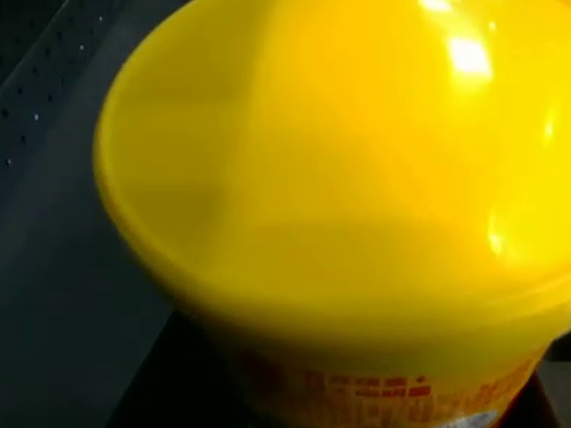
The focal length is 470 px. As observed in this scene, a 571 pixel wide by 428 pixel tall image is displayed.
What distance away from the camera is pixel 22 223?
1.132ft

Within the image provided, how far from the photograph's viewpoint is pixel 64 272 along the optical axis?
31.1 centimetres

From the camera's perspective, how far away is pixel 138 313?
0.930ft

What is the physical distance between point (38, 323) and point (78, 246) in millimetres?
56

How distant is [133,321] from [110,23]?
35.4cm

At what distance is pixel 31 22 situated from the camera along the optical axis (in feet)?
1.326

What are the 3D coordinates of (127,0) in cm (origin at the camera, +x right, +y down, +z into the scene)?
(-17.1, -23.3, 54.9)

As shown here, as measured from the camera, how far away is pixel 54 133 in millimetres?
408

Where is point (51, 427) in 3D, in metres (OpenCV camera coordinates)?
(-0.118, 0.108, 0.245)

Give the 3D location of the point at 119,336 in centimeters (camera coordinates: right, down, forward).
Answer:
(-9.3, 7.0, 27.5)

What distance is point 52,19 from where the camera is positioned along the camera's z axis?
0.427 meters

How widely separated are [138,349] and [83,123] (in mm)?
226

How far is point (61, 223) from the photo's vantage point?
339mm

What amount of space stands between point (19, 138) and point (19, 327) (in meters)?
0.164

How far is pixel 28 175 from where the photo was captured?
378 millimetres

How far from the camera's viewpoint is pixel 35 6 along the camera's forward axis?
40.8 centimetres
